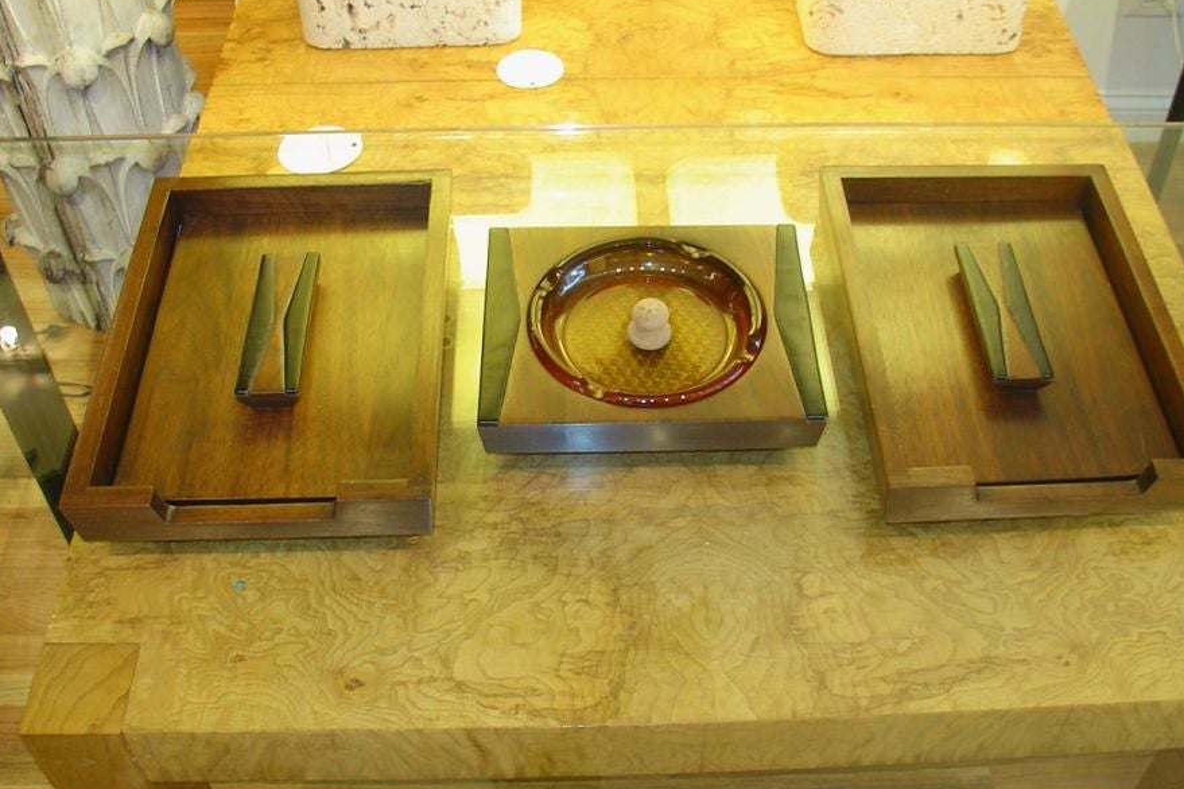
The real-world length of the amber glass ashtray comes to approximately 17 centimetres.
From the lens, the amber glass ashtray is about 142 centimetres away.
